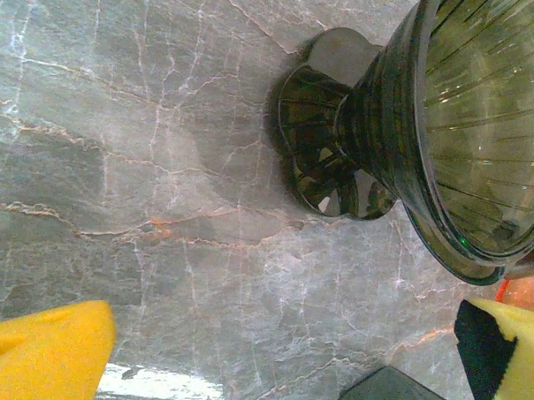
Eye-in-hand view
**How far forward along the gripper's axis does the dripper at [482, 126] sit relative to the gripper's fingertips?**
8.6 cm

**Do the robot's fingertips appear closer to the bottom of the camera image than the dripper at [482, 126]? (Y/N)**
Y

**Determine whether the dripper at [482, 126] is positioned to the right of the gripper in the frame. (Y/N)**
Y

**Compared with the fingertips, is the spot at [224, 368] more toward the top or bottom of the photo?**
bottom

